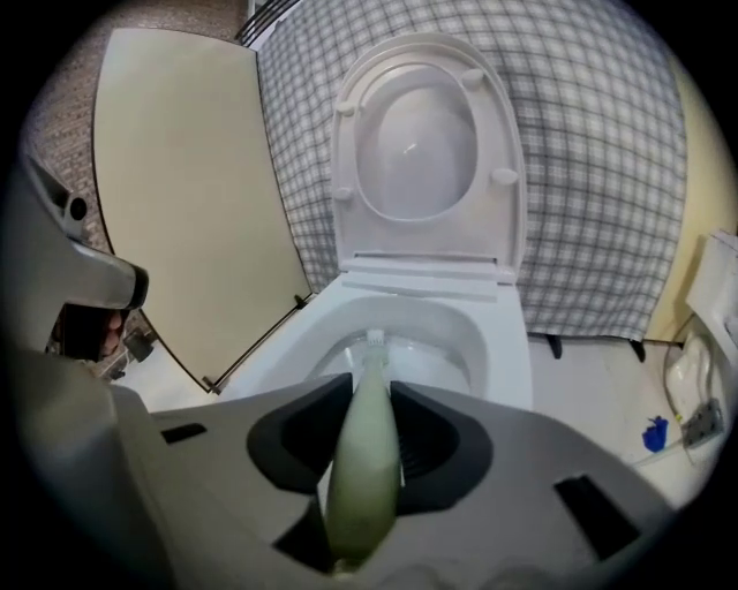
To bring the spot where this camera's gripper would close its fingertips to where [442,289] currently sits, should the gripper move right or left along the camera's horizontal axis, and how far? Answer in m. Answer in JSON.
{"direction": "right", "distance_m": 0.127}

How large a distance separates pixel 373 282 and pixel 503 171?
29.7 cm

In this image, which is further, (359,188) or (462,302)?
(359,188)

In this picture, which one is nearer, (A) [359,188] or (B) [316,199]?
(A) [359,188]

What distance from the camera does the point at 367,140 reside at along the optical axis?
29.8cm

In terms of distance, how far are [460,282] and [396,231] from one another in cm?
15.4

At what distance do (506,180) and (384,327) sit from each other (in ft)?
1.136

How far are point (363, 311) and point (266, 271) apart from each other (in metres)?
0.820

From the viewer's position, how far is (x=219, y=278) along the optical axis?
66.7 cm

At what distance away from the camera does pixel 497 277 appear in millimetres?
258

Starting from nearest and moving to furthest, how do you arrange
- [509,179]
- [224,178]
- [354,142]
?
[509,179]
[354,142]
[224,178]

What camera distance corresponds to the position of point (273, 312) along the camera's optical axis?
0.957 metres

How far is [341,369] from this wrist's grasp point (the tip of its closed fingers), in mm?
270

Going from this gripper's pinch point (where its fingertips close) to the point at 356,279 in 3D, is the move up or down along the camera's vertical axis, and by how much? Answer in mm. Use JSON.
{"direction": "up", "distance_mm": 81}

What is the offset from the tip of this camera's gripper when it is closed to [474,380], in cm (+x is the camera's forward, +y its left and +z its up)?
(8.7, -14.3, -6.3)

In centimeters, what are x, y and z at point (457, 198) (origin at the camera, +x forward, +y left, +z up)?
(28.7, -16.6, 17.9)

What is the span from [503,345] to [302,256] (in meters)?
1.118

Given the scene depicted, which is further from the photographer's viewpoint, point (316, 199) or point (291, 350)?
point (316, 199)

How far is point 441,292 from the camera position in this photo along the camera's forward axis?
0.277 m

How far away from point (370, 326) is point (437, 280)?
0.535 feet

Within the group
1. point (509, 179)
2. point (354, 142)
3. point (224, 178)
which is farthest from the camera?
point (224, 178)

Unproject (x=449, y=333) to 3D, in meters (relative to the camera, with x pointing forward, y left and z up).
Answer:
(0.277, -0.134, -0.070)

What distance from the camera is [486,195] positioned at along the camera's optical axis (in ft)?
0.746

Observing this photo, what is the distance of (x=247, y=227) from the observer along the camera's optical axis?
76.6 centimetres

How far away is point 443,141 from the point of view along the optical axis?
25.5 cm

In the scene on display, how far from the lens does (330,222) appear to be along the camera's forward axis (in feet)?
2.519

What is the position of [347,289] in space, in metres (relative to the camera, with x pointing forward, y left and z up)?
(0.355, 0.047, 0.006)
